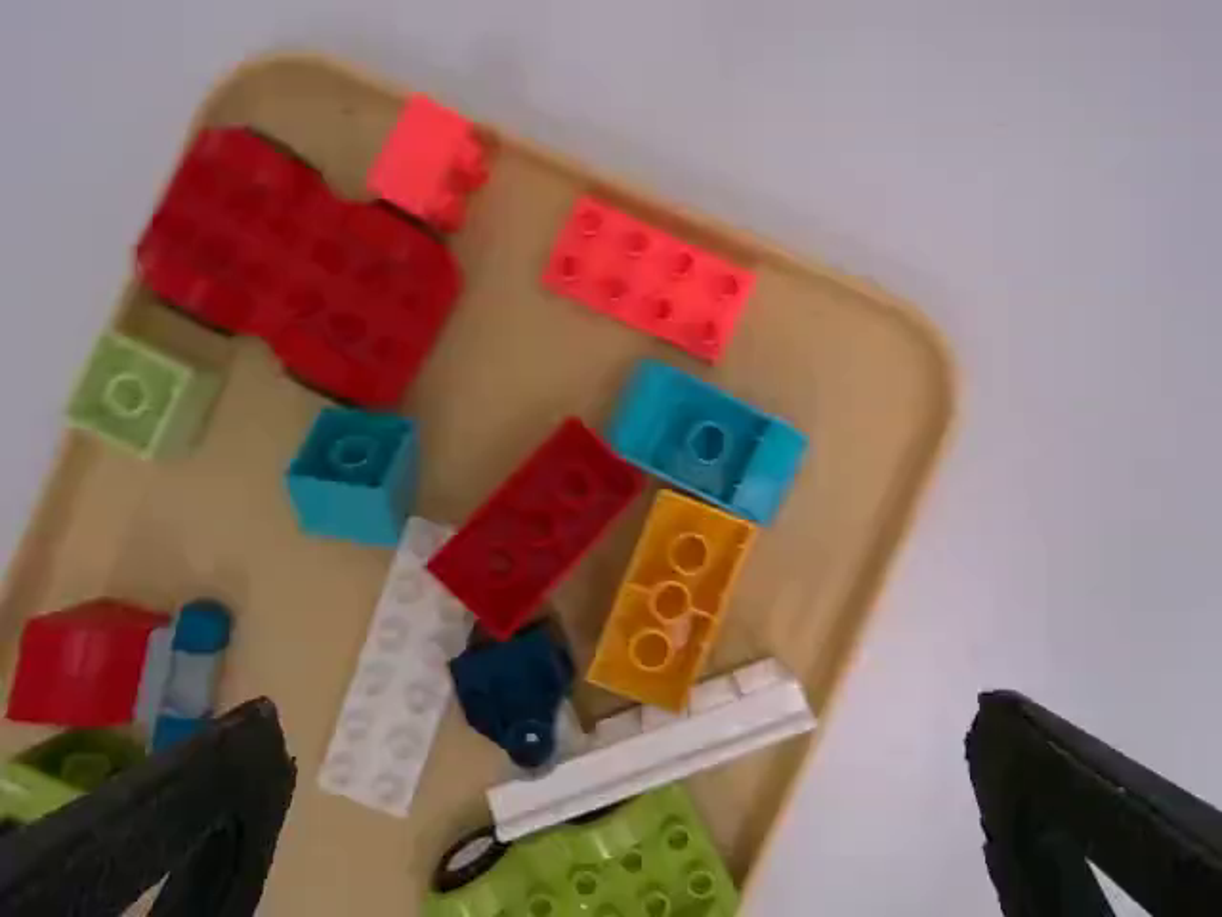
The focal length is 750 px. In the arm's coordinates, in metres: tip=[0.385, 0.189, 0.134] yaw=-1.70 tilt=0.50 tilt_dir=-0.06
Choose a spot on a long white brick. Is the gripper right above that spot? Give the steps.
Long white brick: pixel (396, 675)
Going straight down, the gripper lands at: (647, 595)
Error right in the picture ≈ -0.084 m
Error up in the picture ≈ -0.028 m
Picture right, in the arm's axes = (cos(yaw), sin(yaw)) = (cos(-1.70), sin(-1.70)) = (-0.129, -0.992)
Picture up, in the arm's axes = (-sin(yaw), cos(yaw)) = (0.992, -0.129)
Move = error right × picture right + error up × picture up = -0.084 × (-0.129, -0.992) + (-0.028) × (0.992, -0.129) = (-0.017, 0.087) m
New position = tip + move = (0.385, 0.189) + (-0.017, 0.087) = (0.368, 0.276) m
Distance to move = √((-0.017)² + 0.087²) = 0.089 m
Lined up (within 0.02 m)? 0.089 ≥ 0.02, so no
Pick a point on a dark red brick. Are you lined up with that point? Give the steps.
Dark red brick: pixel (535, 528)
Going straight down, the gripper lands at: (647, 595)
Error right in the picture ≈ -0.034 m
Error up in the picture ≈ 0.022 m
Picture right, in the arm's axes = (cos(yaw), sin(yaw)) = (cos(-1.70), sin(-1.70)) = (-0.129, -0.992)
Picture up, in the arm's axes = (-sin(yaw), cos(yaw)) = (0.992, -0.129)
Move = error right × picture right + error up × picture up = -0.034 × (-0.129, -0.992) + 0.022 × (0.992, -0.129) = (0.026, 0.031) m
New position = tip + move = (0.385, 0.189) + (0.026, 0.031) = (0.411, 0.220) m
Distance to move = √(0.026² + 0.031²) = 0.040 m
Lined up (within 0.02 m)? 0.040 ≥ 0.02, so no
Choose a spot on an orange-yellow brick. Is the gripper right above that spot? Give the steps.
Orange-yellow brick: pixel (674, 597)
Going straight down, the gripper lands at: (647, 595)
Error right in the picture ≈ 0.008 m
Error up in the picture ≈ -0.001 m
Picture right, in the arm's axes = (cos(yaw), sin(yaw)) = (cos(-1.70), sin(-1.70)) = (-0.129, -0.992)
Picture up, in the arm's axes = (-sin(yaw), cos(yaw)) = (0.992, -0.129)
Move = error right × picture right + error up × picture up = 0.008 × (-0.129, -0.992) + (-0.001) × (0.992, -0.129) = (-0.002, -0.008) m
New position = tip + move = (0.385, 0.189) + (-0.002, -0.008) = (0.383, 0.181) m
Distance to move = √((-0.002)² + (-0.008)²) = 0.008 m
Lined up (within 0.02 m)? 0.008 < 0.02, so yes
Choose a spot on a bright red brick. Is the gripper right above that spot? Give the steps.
Bright red brick: pixel (652, 276)
Going straight down, the gripper lands at: (647, 595)
Error right in the picture ≈ 0.002 m
Error up in the picture ≈ 0.103 m
Picture right, in the arm's axes = (cos(yaw), sin(yaw)) = (cos(-1.70), sin(-1.70)) = (-0.129, -0.992)
Picture up, in the arm's axes = (-sin(yaw), cos(yaw)) = (0.992, -0.129)
Move = error right × picture right + error up × picture up = 0.002 × (-0.129, -0.992) + 0.103 × (0.992, -0.129) = (0.102, -0.015) m
New position = tip + move = (0.385, 0.189) + (0.102, -0.015) = (0.487, 0.174) m
Distance to move = √(0.102² + (-0.015)²) = 0.103 m
Lined up (within 0.02 m)? 0.103 ≥ 0.02, so no
